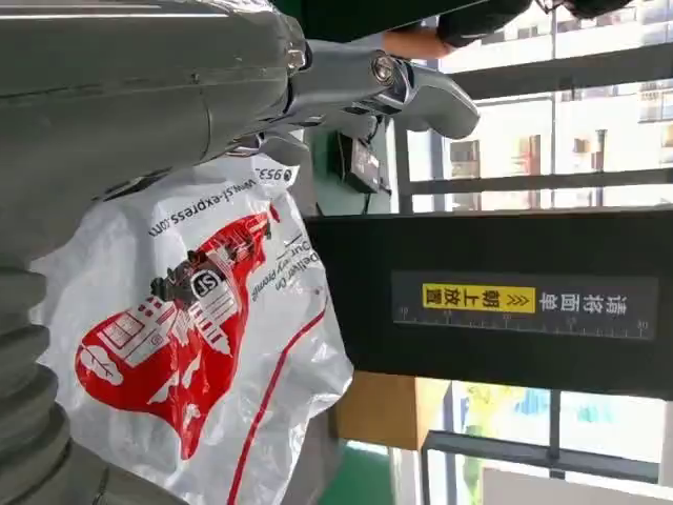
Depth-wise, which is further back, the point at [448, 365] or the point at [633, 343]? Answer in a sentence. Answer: Between the point at [448, 365] and the point at [633, 343], the more distant from the lens is the point at [448, 365].
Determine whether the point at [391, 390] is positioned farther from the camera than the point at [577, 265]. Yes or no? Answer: Yes
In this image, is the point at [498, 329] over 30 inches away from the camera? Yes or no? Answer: No
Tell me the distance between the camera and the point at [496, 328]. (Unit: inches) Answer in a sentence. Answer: The point at [496, 328] sits 14.1 inches from the camera.
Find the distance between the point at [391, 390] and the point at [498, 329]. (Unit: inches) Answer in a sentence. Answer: A straight line from the point at [391, 390] to the point at [498, 329] would be 7.4 inches long.
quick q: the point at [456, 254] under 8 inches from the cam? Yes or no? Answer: No
